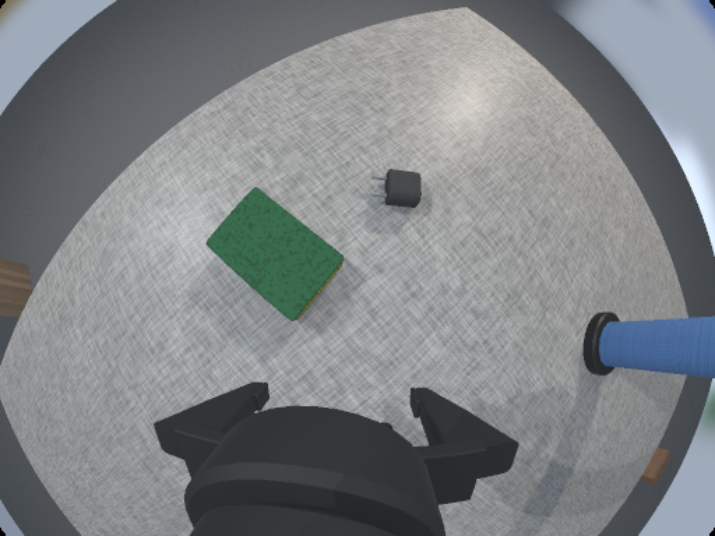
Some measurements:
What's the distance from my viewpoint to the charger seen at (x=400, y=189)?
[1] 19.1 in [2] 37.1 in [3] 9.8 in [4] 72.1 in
[3]
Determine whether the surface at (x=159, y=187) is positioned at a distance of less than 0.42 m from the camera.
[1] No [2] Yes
[2]
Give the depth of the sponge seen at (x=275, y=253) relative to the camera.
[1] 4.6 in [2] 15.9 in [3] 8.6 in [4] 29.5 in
[3]
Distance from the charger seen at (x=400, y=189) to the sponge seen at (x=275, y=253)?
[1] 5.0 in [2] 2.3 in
[1]
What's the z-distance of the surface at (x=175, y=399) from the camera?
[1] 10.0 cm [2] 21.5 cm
[2]
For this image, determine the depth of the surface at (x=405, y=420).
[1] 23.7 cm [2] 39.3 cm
[1]
